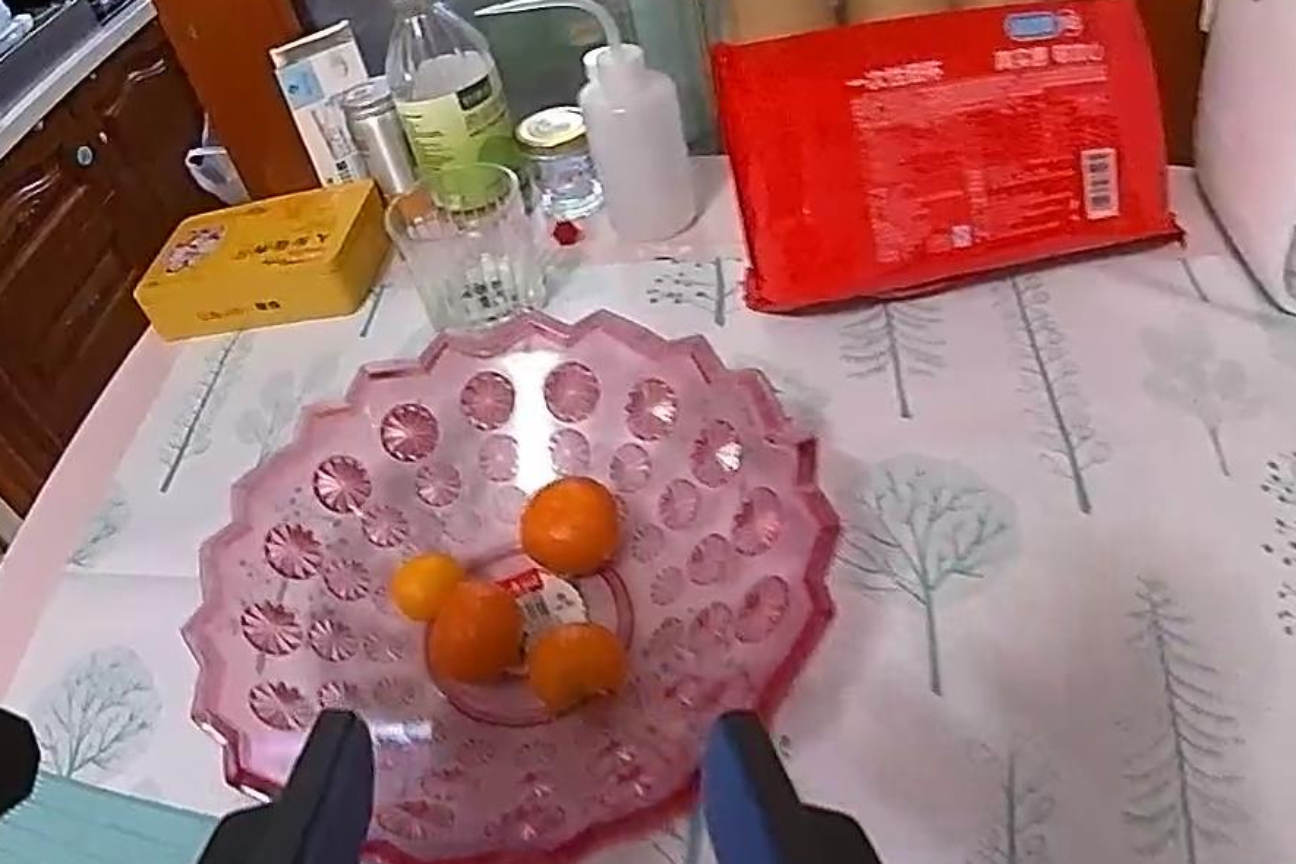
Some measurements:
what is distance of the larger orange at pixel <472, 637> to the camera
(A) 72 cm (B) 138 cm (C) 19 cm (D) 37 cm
(D)
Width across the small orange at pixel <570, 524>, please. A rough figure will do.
5 cm
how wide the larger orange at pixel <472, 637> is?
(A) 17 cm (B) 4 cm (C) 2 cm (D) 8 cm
(B)
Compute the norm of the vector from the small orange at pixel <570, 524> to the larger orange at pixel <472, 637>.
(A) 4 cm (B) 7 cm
(B)
